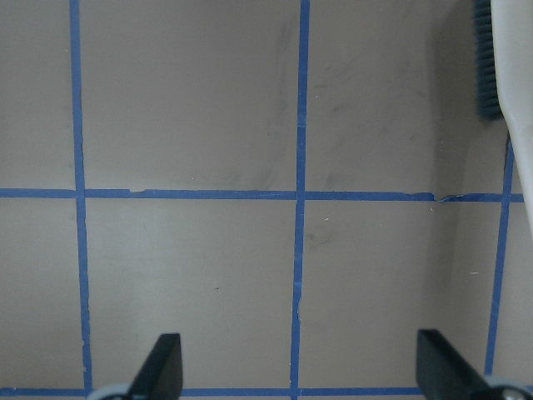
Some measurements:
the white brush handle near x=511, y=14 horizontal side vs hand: right
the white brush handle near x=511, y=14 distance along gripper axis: 22 cm
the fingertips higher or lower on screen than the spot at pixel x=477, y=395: higher
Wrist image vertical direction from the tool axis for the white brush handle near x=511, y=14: up
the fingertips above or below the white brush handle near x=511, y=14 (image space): below
